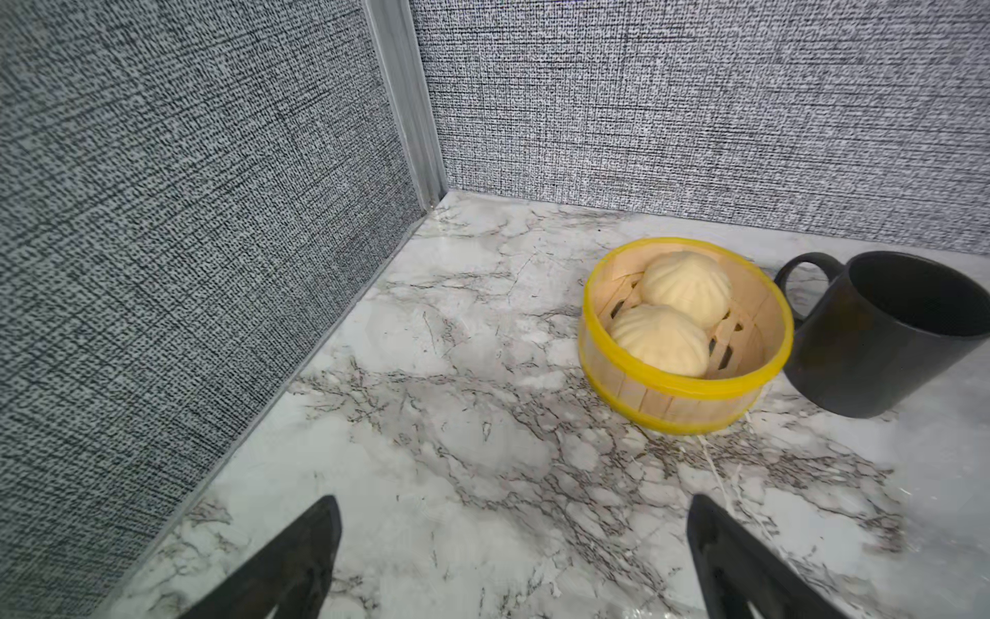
The fingertips would draw even with the black cup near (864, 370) after a forward move of 14.0 centimeters.
The TCP must translate sideways to align with the black cup, by 25.5 centimeters to the right.
